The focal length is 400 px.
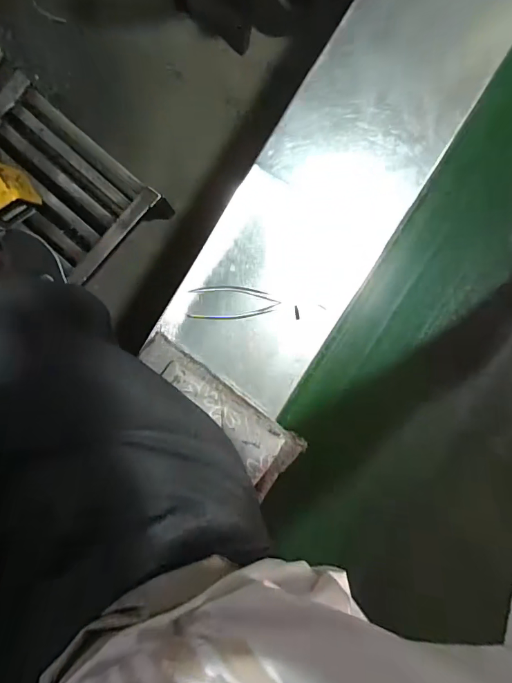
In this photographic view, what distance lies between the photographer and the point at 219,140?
4.496 ft

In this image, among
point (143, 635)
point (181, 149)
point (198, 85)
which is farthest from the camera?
point (181, 149)

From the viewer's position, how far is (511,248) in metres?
0.642

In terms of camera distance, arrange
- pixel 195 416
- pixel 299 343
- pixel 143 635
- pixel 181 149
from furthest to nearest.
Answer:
1. pixel 181 149
2. pixel 299 343
3. pixel 195 416
4. pixel 143 635

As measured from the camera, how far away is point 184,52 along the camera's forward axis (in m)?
1.186

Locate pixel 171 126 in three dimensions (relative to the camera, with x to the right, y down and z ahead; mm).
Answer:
(-298, -755, 1327)

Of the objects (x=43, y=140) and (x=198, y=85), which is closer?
(x=43, y=140)

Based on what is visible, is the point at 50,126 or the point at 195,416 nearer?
the point at 195,416

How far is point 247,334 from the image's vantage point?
23.07 inches

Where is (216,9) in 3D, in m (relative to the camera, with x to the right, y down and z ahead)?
(-0.117, -0.992, 1.104)

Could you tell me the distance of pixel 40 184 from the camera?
38.12 inches

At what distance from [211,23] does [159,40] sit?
0.169 meters

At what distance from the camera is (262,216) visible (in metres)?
0.552

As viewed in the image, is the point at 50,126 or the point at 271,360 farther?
the point at 50,126

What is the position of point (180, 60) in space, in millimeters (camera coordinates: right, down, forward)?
(-242, -906, 1201)

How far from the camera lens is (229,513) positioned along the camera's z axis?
17.46 inches

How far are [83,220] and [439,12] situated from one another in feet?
2.782

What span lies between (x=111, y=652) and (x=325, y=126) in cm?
62.7

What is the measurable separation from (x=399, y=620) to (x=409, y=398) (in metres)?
0.278

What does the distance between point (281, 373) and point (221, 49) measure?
114.4cm

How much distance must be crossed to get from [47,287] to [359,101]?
72.1cm

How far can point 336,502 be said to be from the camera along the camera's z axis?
610mm

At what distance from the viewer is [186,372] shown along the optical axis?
54.4cm
